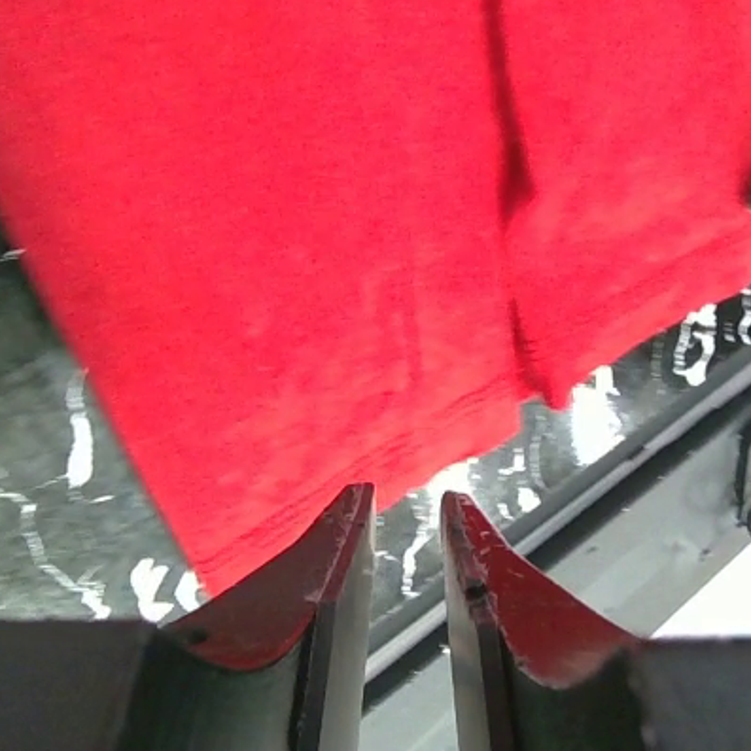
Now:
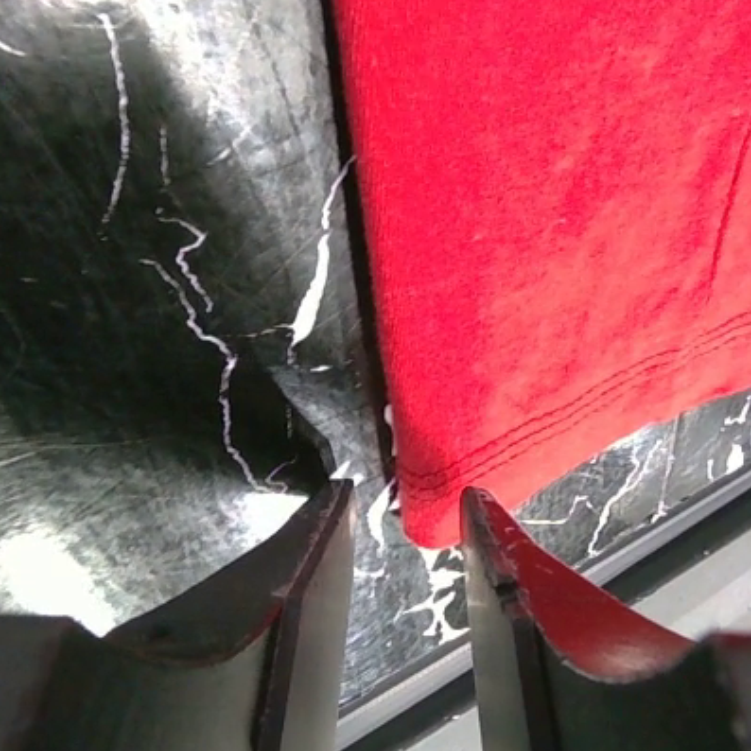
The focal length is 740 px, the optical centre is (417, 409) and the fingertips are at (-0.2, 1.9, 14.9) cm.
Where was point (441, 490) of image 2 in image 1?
[221, 570]
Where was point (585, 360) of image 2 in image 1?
[324, 456]
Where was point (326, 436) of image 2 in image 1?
[123, 543]
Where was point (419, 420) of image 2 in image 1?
[184, 524]
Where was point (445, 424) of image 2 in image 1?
[208, 523]
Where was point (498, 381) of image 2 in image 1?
[246, 484]
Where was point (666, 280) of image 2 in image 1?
[379, 388]
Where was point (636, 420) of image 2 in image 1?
[395, 489]
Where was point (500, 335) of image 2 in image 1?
[237, 454]
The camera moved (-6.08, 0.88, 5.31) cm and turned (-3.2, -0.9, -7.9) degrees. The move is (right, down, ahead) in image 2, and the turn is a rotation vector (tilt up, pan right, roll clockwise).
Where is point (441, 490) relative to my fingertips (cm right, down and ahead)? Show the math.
Same point in image 1: (221, 570)
Lens distortion: small
Without the rotation = (221, 570) rotated by (3.2, 0.9, 7.9) degrees = (218, 500)
Shift in x = 218 - 441 = -223 px
Pixels from centre = 218 - 417 = -199 px
Depth = (focal length · move right - pixels from centre · move ahead) / shift = (740 · (-6.08) - (-199) · 5.31) / (-223) = (-4499.2 - (-1056.69)) / (-223) = -3442.51 / (-223) = 15.4 cm
Right of the camera = (x - centre x) · depth / focal length = (441 - 417) · 15.4 / 740 = 0.5 cm
Down from the camera = (y - centre y) · depth / focal length = (490 - 409) · 15.4 / 740 = 1.7 cm
From the fingertips = (right, down, depth) - fingertips = (0.5, 1.7, 15.4) - (-0.2, 1.9, 14.9) = (0.7, -0.2, 0.5) cm
If I closed now, would that point be between the fingertips? maybe
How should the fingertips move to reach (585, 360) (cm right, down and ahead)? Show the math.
Same point in image 1: (324, 456)
Lens distortion: small
Without the rotation = (324, 456) rotated by (3.2, 0.9, 7.9) degrees = (333, 402)
Shift in x = 333 - 585 = -252 px
Pixels from centre = 333 - 417 = -84 px
Depth = (focal length · move right - pixels from centre · move ahead) / shift = (740 · (-6.08) - (-84) · 5.31) / (-252) = (-4499.2 - (-446.04)) / (-252) = -4053.16 / (-252) = 16.1 cm
Right of the camera = (x - centre x) · depth / focal length = (585 - 417) · 16.1 / 740 = 3.7 cm
Down from the camera = (y - centre y) · depth / focal length = (360 - 409) · 16.1 / 740 = -1.1 cm
From the fingertips = (right, down, depth) - fingertips = (3.7, -1.1, 16.1) - (-0.2, 1.9, 14.9) = (3.9, -3.0, 1.2) cm
If I closed now, would that point be between the fingertips? no
